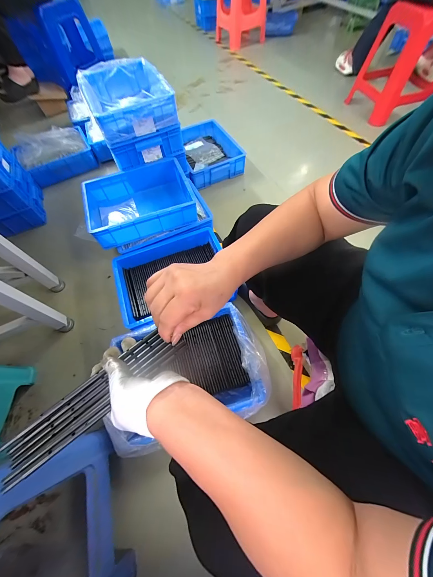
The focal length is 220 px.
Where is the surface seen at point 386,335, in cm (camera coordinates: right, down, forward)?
(14.3, 3.9, 18.8)

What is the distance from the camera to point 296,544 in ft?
0.557

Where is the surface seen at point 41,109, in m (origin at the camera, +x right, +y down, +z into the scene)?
(-1.464, -1.494, 1.866)

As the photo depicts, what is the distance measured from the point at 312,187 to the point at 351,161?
0.062m

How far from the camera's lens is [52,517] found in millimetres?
598

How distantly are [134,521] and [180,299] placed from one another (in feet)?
2.334

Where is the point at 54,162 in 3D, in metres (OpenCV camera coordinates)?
(-0.952, -0.739, 1.310)

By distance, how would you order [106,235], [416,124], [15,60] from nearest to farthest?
1. [416,124]
2. [106,235]
3. [15,60]

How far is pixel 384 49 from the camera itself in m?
1.659

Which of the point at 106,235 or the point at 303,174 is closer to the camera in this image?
the point at 106,235

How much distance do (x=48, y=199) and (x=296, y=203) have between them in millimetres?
1484

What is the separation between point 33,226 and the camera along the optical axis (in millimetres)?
1172

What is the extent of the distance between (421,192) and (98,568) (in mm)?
818

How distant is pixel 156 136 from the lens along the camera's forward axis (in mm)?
955

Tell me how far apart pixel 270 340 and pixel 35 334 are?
0.879 meters

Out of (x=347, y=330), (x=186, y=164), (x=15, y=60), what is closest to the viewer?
(x=347, y=330)

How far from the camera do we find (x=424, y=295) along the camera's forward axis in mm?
185

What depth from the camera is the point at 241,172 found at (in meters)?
1.236

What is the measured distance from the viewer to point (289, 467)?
21.1 cm

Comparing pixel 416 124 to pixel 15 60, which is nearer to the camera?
pixel 416 124

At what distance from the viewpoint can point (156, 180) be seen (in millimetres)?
1036

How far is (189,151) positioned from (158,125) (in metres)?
0.505

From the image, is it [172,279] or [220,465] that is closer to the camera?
[220,465]
